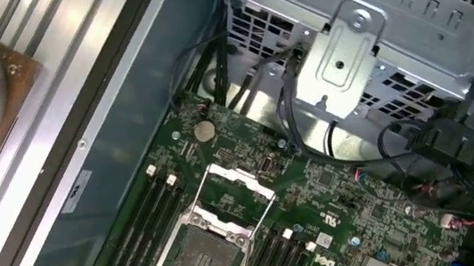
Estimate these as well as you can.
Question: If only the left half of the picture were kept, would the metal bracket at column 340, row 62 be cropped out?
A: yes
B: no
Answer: A

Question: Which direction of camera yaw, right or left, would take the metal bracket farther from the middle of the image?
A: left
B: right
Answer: A

